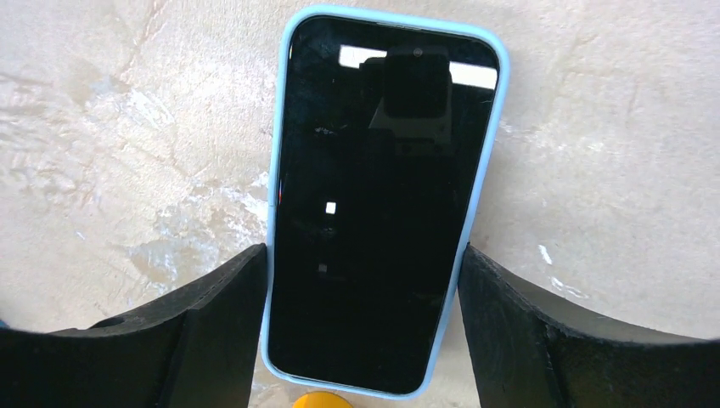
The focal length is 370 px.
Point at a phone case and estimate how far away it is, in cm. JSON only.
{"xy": [424, 23], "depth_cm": 11.4}
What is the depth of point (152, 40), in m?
0.163
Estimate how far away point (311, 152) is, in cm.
12.8
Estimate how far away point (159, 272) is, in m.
0.193
